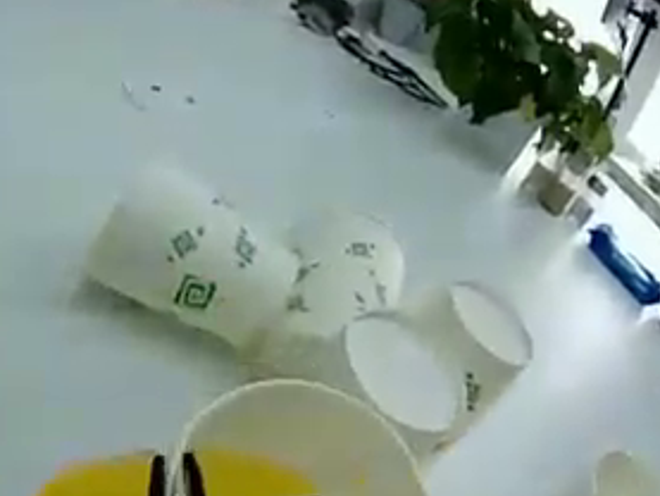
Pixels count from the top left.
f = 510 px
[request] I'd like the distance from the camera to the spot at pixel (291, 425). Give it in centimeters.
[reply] About 13.4 cm
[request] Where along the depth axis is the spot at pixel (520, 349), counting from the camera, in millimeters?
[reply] About 222 mm
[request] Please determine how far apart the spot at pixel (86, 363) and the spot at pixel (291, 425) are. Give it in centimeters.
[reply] About 11.7 cm
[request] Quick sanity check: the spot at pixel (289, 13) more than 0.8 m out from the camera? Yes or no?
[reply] Yes
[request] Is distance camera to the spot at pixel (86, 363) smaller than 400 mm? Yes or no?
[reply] Yes
